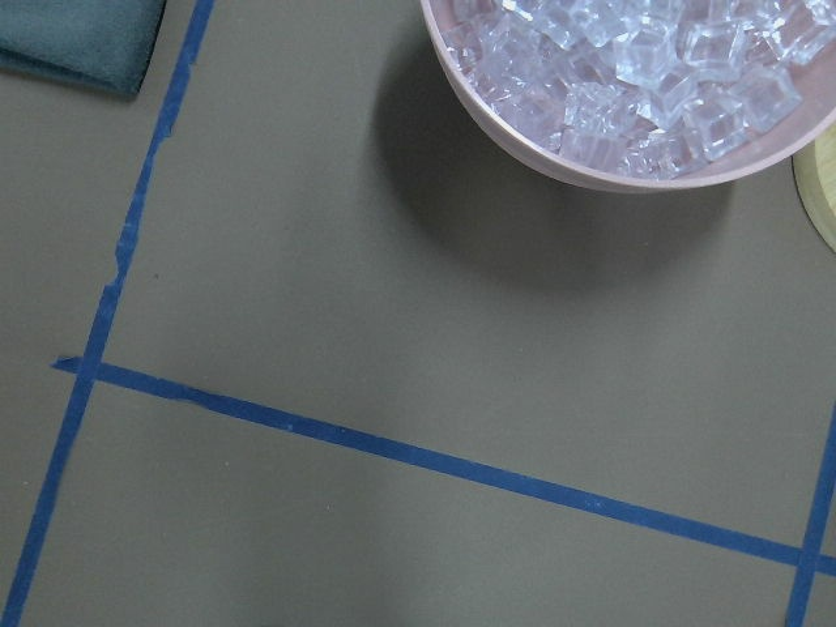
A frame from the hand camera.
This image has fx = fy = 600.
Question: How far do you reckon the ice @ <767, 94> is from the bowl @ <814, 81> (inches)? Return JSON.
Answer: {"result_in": 0.8}

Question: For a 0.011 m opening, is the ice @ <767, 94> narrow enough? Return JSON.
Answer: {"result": false}

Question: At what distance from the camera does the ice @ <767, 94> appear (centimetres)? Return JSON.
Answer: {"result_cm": 28.0}

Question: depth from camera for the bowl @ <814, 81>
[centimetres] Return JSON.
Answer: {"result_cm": 27.3}

